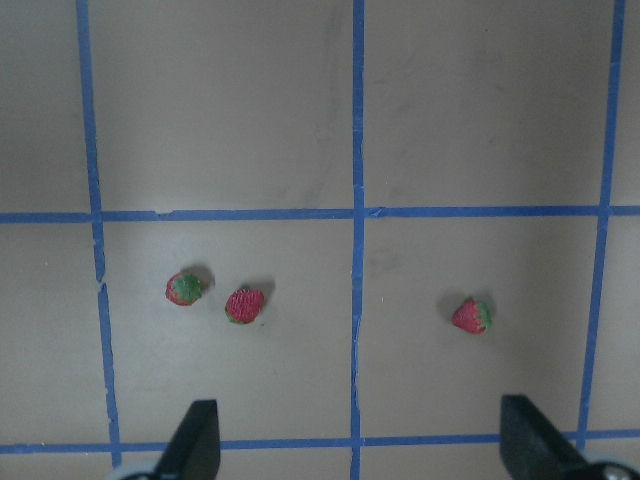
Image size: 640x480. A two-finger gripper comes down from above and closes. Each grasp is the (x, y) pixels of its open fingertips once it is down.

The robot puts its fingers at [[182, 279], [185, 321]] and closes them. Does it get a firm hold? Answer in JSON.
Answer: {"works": false, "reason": "finger_hits_object"}

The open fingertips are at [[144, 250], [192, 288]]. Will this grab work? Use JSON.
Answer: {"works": false, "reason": "finger_hits_object"}

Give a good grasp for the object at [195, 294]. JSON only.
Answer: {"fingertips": [[165, 268], [207, 305]]}

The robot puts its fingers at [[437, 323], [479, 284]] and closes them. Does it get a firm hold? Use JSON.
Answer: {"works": false, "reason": "slips"}

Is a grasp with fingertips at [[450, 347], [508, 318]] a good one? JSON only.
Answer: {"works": false, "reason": "slips"}

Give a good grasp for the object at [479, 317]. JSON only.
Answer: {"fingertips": [[449, 334], [489, 293]]}

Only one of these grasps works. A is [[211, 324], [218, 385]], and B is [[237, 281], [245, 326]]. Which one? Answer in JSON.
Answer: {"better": "B", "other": "misses"}

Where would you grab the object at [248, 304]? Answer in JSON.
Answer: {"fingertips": [[219, 292], [270, 312]]}

